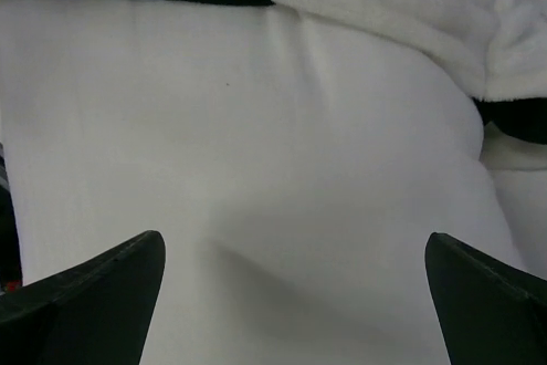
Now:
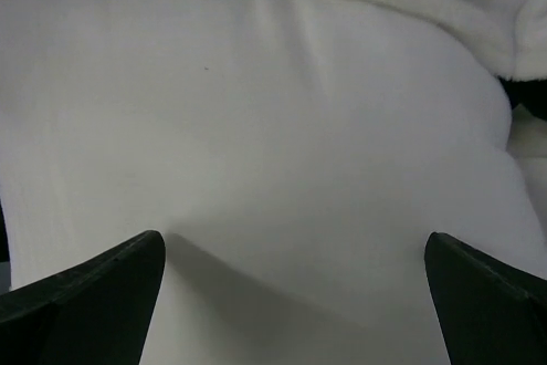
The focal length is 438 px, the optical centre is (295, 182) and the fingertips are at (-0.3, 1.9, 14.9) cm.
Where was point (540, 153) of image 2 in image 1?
[508, 165]
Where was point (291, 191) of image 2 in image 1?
[298, 192]
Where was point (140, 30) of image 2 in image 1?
[164, 49]
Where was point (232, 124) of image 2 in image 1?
[246, 134]
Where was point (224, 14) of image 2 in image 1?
[242, 38]
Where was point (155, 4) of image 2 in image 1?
[177, 27]
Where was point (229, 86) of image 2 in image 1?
[243, 101]
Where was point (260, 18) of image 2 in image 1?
[273, 42]
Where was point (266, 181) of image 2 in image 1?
[276, 184]
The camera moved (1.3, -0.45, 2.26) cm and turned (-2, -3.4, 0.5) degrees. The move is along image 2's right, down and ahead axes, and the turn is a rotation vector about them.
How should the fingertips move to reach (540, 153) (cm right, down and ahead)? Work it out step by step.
Same point in image 1: (508, 165)
Lens distortion: small
Corrected for the turn = (508, 165) rotated by (2, 3.4, -0.5) degrees = (541, 147)
Parallax in y = 147 − 153 = -6 px, too small to triangulate
Estimated depth ≈ 25.2 cm
Right of the camera ≈ 14.3 cm
Down from the camera ≈ -1.7 cm
From the fingertips = (right, down, depth) − fingertips = (14.3, -1.7, 25.2) − (-0.3, 1.9, 14.9) = (14.6, -3.6, 10.3) cm
Is that point where the fingertips would close? no
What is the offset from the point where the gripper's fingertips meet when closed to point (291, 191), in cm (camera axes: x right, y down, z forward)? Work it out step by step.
Same point in image 1: (298, 192)
Lens distortion: small
Corrected for the turn = (298, 192) rotated by (2, 3.4, -0.5) degrees = (324, 177)
Parallax in x = 324 − 291 = 33 px
Pixels from centre = 324 − 295 = 29 px
Depth = (focal length × move right − pixels from centre × move ahead) / parallax = (438 × 1.3 − 29 × 2.26) / 33 = (569.4 − 65.54) / 33 = 503.86 / 33 = 15.3 cm
Right of the camera = (x − centre x) × depth / focal length = (291 − 295) × 15.3 / 438 = -0.1 cm
Down from the camera = (y − centre y) × depth / focal length = (191 − 182) × 15.3 / 438 = 0.3 cm
From the fingertips = (right, down, depth) − fingertips = (-0.1, 0.3, 15.3) − (-0.3, 1.9, 14.9) = (0.2, -1.6, 0.4) cm
Is that point where the fingertips would close? maybe
